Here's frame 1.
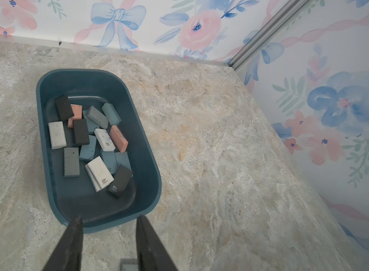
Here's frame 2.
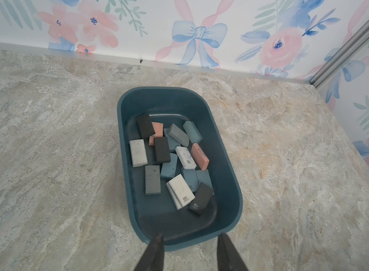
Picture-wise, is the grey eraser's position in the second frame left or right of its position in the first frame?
right
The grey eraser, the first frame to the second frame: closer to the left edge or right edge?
right edge
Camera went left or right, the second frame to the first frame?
right
